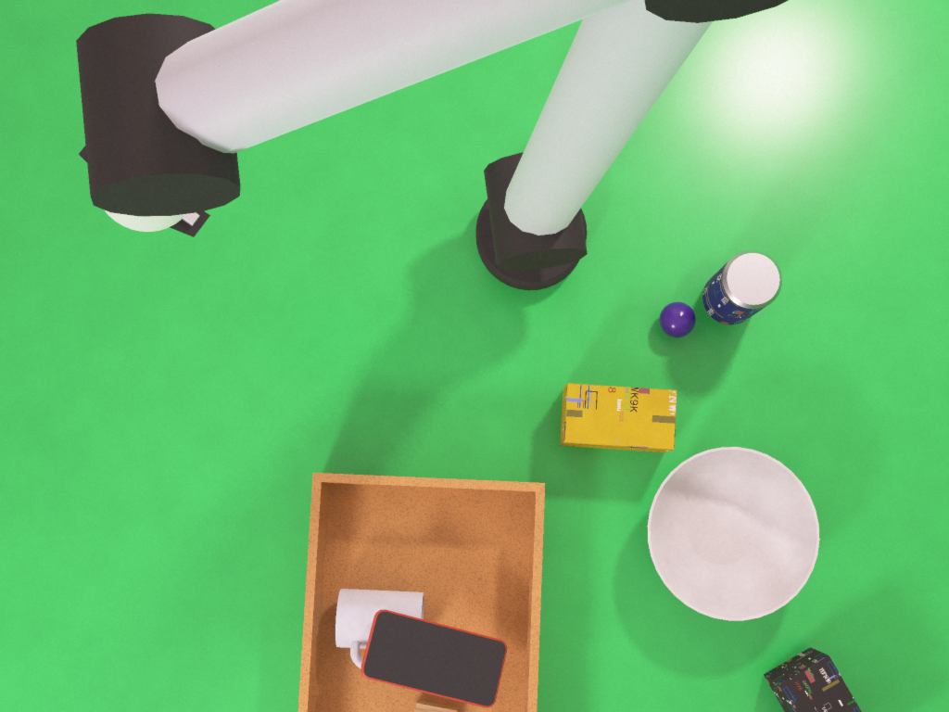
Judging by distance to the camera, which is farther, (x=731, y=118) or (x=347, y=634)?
(x=731, y=118)

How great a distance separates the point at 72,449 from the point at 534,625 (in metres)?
0.583

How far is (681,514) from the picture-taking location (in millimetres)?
1346

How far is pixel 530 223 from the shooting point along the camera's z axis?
1189 mm

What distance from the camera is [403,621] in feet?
4.128

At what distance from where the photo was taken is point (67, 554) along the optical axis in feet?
4.425

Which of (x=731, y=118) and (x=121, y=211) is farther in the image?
(x=731, y=118)

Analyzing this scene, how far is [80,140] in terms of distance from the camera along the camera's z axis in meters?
1.412

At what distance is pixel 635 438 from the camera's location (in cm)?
129.4

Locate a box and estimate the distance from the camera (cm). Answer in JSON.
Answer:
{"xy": [618, 417], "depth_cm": 129.7}

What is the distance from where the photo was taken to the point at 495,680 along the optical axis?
127.3 centimetres

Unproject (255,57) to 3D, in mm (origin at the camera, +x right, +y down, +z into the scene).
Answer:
(-135, -184, 709)

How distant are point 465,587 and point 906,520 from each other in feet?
1.721

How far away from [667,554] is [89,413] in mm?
702

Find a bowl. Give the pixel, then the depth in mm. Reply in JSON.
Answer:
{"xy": [733, 533], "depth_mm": 1346}

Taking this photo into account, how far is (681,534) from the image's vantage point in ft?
4.408

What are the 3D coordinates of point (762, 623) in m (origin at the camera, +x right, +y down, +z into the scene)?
(0.335, 0.311, 1.336)

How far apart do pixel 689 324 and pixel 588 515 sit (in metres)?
0.255
